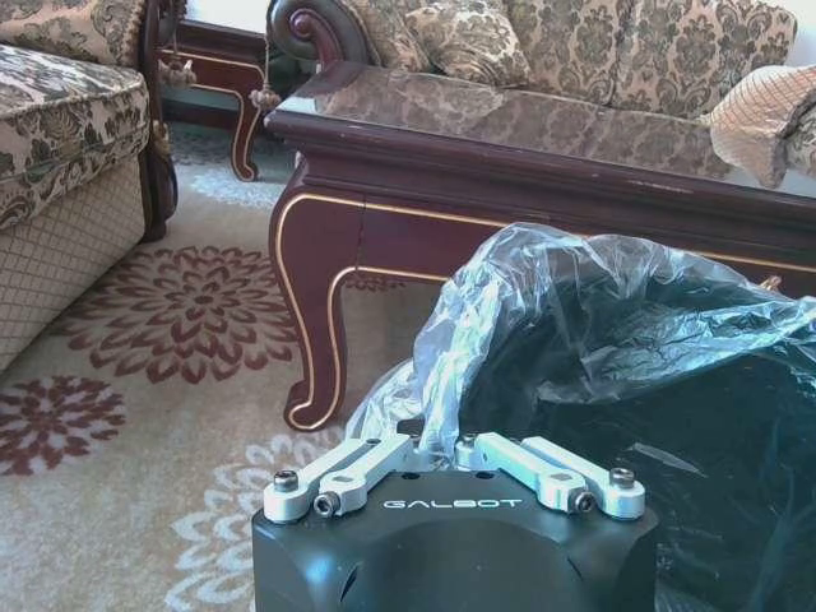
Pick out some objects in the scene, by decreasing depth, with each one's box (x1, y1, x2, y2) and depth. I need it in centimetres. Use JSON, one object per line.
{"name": "floral fabric sofa", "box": [269, 0, 816, 173], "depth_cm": 217.6}
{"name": "floral cushion", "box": [612, 0, 796, 119], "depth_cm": 217.2}
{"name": "floral cushion", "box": [506, 0, 632, 105], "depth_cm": 214.6}
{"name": "floral cushion", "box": [405, 0, 530, 87], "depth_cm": 190.9}
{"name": "beige tassel", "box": [250, 34, 280, 112], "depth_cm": 168.5}
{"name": "floral cushion", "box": [342, 0, 432, 71], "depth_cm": 168.3}
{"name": "dark wooden side table", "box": [177, 20, 265, 181], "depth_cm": 166.2}
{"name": "beige tassel", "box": [158, 33, 198, 88], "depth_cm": 132.7}
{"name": "floral fabric sofa", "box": [0, 0, 173, 372], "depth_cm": 84.1}
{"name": "floral cushion", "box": [0, 45, 149, 229], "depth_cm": 75.1}
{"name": "dark wooden coffee table", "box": [266, 62, 816, 430], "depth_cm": 62.8}

